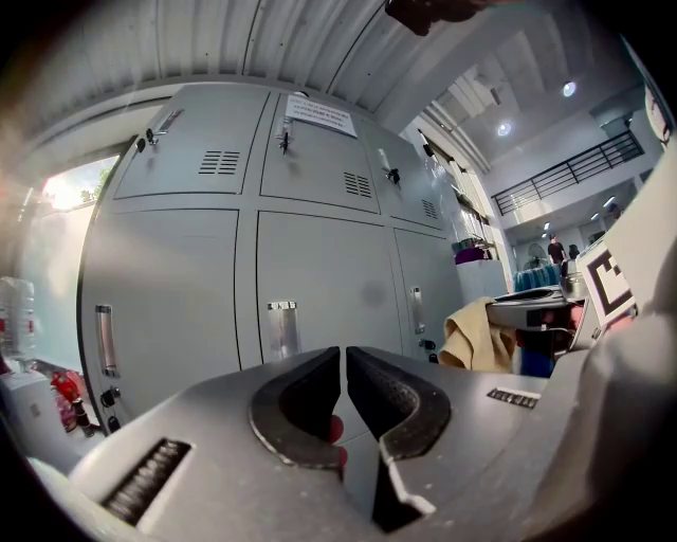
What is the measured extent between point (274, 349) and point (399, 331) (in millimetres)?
236

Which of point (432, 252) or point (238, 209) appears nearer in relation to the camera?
point (238, 209)

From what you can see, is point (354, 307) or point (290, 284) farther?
point (354, 307)

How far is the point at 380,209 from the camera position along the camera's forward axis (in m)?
0.355

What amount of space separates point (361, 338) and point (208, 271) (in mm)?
256

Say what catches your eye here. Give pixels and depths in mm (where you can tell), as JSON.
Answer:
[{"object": "cloth", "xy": [476, 333]}, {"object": "lockers", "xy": [316, 286], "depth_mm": 247}]

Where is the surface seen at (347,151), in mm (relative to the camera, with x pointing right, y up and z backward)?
(20, 307, -356)

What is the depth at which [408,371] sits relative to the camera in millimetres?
67

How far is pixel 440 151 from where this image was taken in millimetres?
3715

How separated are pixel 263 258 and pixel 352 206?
0.204 metres

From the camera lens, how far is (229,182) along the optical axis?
214 mm

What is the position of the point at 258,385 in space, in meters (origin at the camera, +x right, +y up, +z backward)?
(-0.034, -0.048, -0.054)

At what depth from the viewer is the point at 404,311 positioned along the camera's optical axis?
0.320 metres

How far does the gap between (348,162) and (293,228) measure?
9.38 inches

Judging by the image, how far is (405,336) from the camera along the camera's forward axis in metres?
0.308

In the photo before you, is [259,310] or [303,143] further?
[303,143]

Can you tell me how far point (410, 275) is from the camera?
0.352 meters

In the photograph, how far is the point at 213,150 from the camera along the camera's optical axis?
206 millimetres
